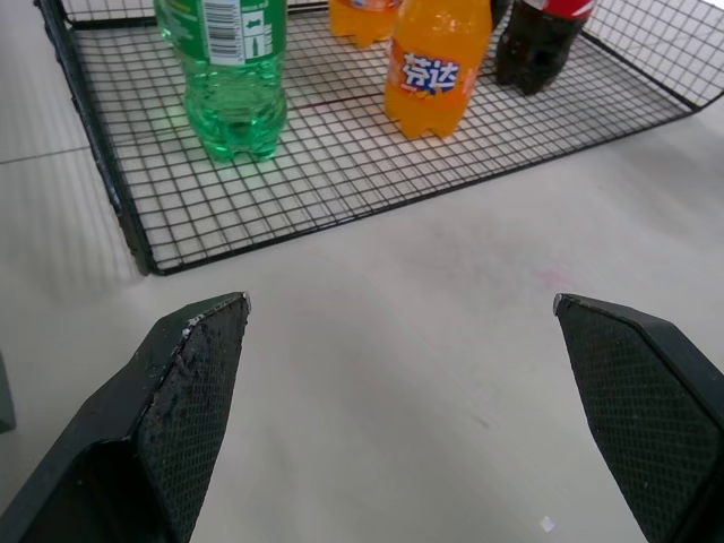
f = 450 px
the spot at (172, 499) camera depth (centimeters): 6.4
viewer distance to the spot at (404, 61) (centimeters): 28.0
measured depth of the spot at (344, 147) (centimeters): 30.8
est. distance the spot at (145, 526) to the spot at (84, 263) (centimeters): 20.0
how much farther the spot at (1, 446) is than the spot at (145, 526) (centimeters): 10.6
the spot at (84, 263) distance from lens (centimeters): 22.3
3D dist the spot at (404, 61) to the spot at (344, 147) (centimeters): 6.7
